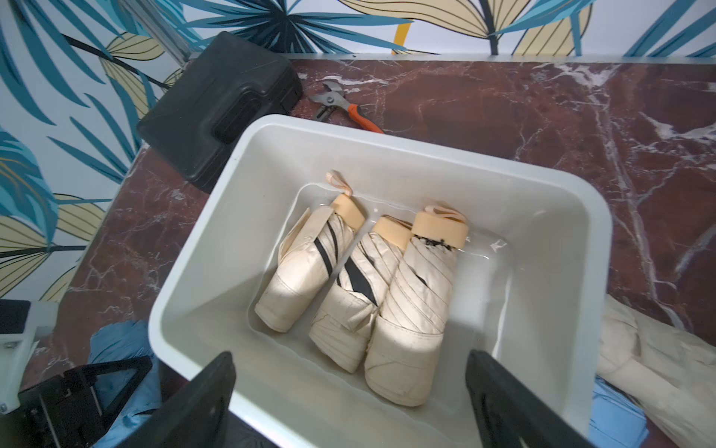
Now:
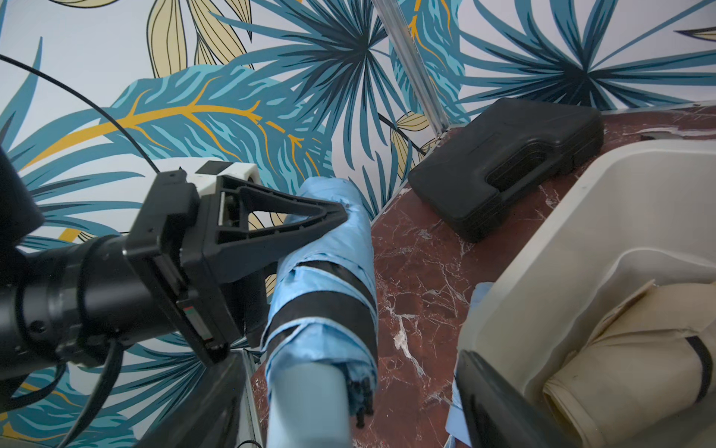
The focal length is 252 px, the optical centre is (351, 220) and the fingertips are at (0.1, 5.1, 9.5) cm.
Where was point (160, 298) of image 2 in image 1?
out of view
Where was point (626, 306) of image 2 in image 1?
[294, 231]
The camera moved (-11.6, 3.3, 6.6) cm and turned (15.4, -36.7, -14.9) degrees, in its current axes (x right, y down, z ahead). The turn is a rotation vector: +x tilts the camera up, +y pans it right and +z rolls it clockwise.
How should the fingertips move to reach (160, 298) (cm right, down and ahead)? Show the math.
Same point in image 1: out of view, so can't triangulate
Depth ≈ 11.8 cm
Right of the camera ≈ -9.0 cm
Down from the camera ≈ 3.4 cm
From the fingertips = (right, down, depth) − fingertips = (-9.0, 3.4, 11.8) − (0.1, 5.1, 9.5) = (-9.1, -1.7, 2.3) cm
Is that point where the fingertips would close? no
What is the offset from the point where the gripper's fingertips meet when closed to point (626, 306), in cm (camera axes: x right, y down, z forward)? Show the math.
Same point in image 1: (294, 231)
Lens distortion: small
With the camera's turn undone = (294, 231) rotated by (-15.4, 36.7, 14.9) degrees = (452, 312)
Disparity in x = 452 − 626 = -174 px
Pixels from centre = 452 − 351 = 101 px
Depth = (focal length × move right − pixels from centre × move ahead) ÷ disparity = (252 × (-11.6) − 101 × 6.6) ÷ (-174) = (-2923.2 − 666.6) ÷ (-174) = -3589.8 ÷ (-174) = 20.6 cm
Right of the camera ≈ 22.6 cm
Down from the camera ≈ 6.6 cm
From the fingertips = (right, down, depth) − fingertips = (22.6, 6.6, 20.6) − (0.1, 5.1, 9.5) = (22.5, 1.5, 11.1) cm
Is that point where the fingertips would close? no
